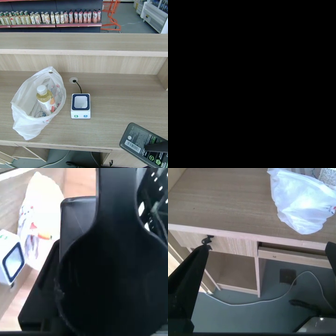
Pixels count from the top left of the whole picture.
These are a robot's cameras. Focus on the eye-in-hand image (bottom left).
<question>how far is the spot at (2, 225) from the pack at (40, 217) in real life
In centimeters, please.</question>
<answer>It comes to 12.7 centimeters.</answer>
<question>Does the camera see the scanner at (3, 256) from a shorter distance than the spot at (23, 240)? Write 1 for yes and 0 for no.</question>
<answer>1</answer>
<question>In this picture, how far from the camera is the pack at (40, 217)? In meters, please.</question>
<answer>Roughly 0.488 meters from the viewpoint.</answer>
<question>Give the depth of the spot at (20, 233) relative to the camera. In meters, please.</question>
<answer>Its depth is about 0.469 meters.</answer>
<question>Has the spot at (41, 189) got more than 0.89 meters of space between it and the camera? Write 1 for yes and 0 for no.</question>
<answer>0</answer>
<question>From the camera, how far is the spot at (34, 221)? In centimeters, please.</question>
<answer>The depth is 47.9 centimeters.</answer>
